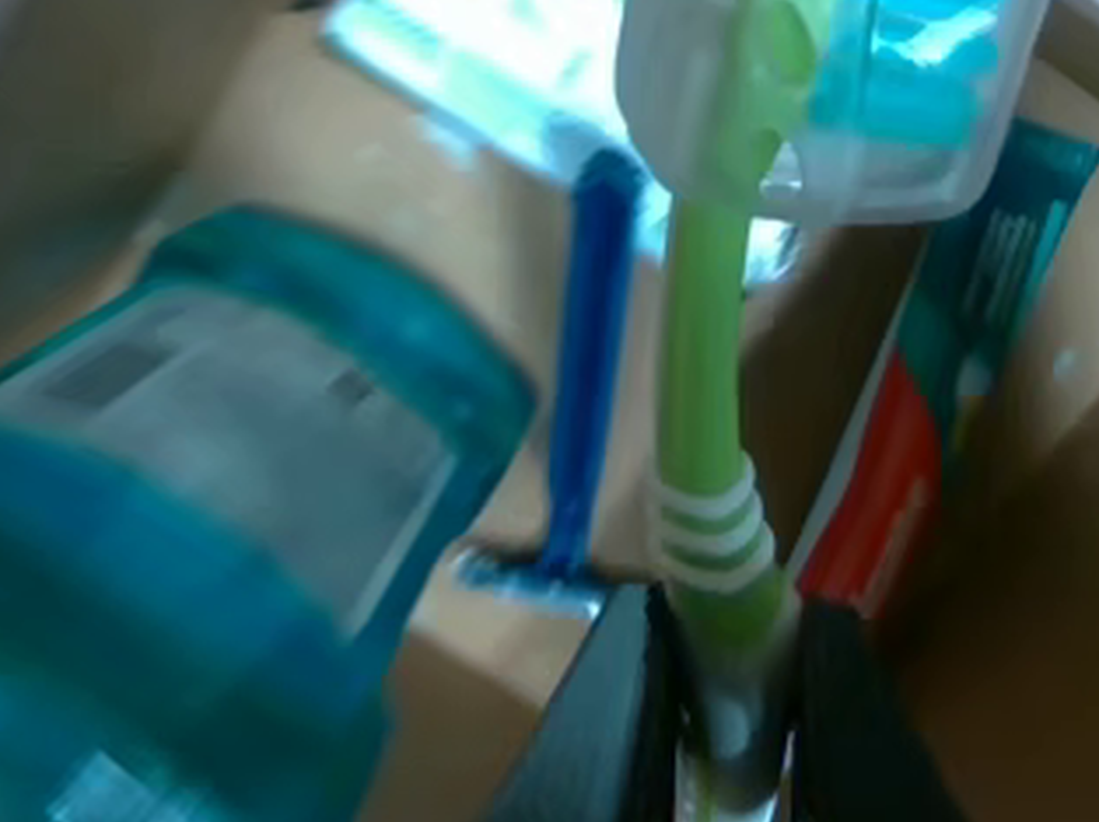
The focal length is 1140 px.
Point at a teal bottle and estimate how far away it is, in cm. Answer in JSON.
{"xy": [29, 613], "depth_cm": 11.5}
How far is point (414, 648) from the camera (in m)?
0.253
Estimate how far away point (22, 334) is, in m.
0.202
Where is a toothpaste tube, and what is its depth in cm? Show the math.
Location: (978, 278)
Edges: (885, 340), (991, 387)
Apparent span = sqrt((991 - 885)^2 + (387 - 340)^2) = 116 px
Actual span ≈ 2.3 cm
Depth = focal length * actual span / apparent span = 1140 * 2.3 / 116 = 22.6 cm
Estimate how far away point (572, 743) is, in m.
0.067
